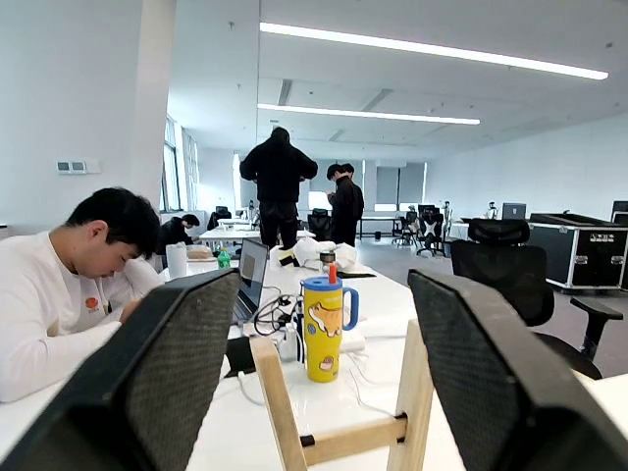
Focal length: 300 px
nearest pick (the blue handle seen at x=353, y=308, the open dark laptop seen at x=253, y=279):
the blue handle
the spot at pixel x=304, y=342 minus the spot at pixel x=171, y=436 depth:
57.1cm
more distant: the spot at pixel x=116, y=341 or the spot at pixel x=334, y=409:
the spot at pixel x=334, y=409
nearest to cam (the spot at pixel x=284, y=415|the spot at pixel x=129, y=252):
the spot at pixel x=284, y=415
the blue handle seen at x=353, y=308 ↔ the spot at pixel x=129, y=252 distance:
69.0cm
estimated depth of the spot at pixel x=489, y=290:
6.9cm
